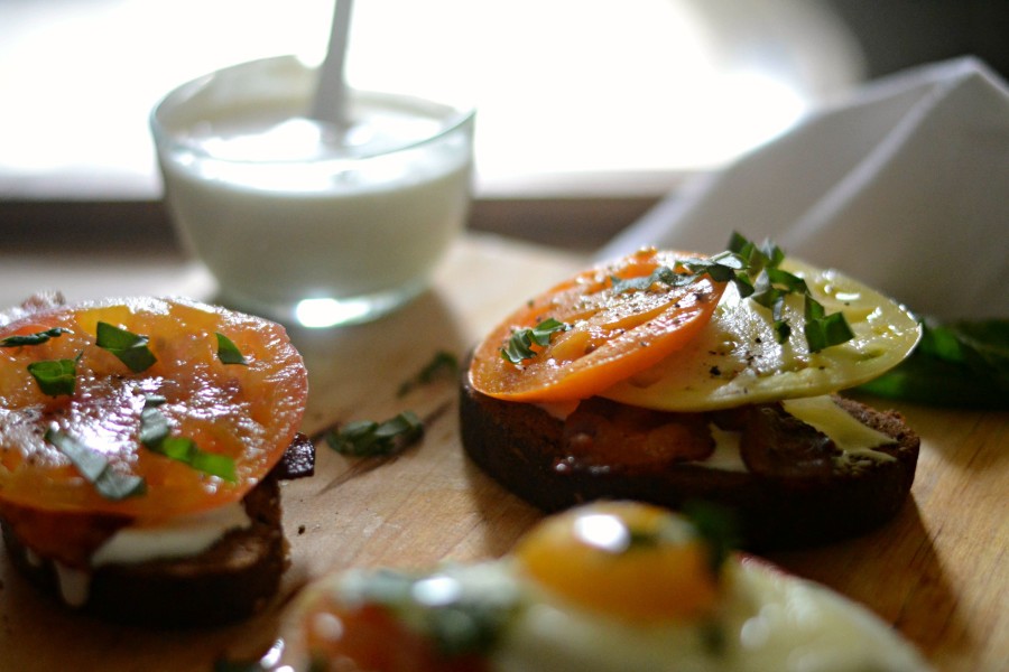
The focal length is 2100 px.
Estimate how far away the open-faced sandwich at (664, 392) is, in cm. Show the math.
Edges: (472, 353), (921, 442)
True span ~ 12.2 cm
Span in the image = sqrt((921 - 472)**2 + (442 - 353)**2) = 458 px
Depth = focal length * true span / span in the image = 2100 * 12.2 / 458 = 55.9 cm
